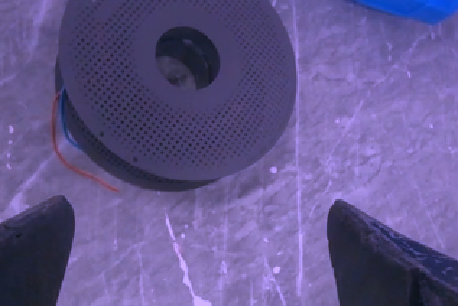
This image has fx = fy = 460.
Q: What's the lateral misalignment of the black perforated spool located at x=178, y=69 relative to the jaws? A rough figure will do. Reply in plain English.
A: Roughly 33 mm to the left for the black perforated spool located at x=178, y=69.
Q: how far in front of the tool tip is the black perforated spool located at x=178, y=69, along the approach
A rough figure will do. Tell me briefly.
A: The black perforated spool located at x=178, y=69: 252 mm.
